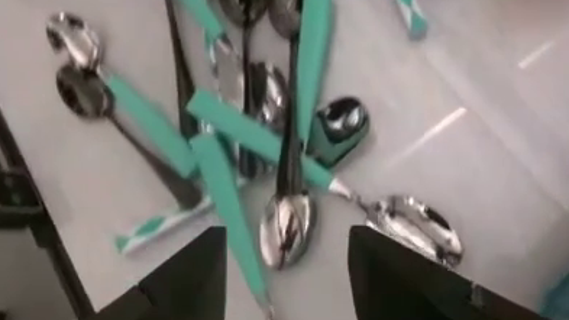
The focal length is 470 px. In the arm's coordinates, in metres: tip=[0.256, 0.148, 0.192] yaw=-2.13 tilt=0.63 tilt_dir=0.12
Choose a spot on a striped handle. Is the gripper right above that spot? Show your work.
Striped handle: pixel (417, 25)
Where the gripper would land: (391, 229)
Gap right in the picture ≈ 0.020 m
Gap up in the picture ≈ 0.127 m
Picture right, in the arm's axes = (cos(yaw), sin(yaw)) = (cos(-2.13), sin(-2.13)) = (-0.531, -0.848)
Picture up, in the arm's axes = (-sin(yaw), cos(yaw)) = (0.848, -0.531)
Move = gap right * picture right + gap up * picture up = 0.020 * (-0.531, -0.848) + 0.127 * (0.848, -0.531) = (0.097, -0.084) m
New position = tip + move = (0.256, 0.148) + (0.097, -0.084) = (0.353, 0.064) m
Distance to move = sqrt(0.097^2 + (-0.084)^2) = 0.128 m
Lined up (within 0.02 m)? 0.128 >= 0.02, so no
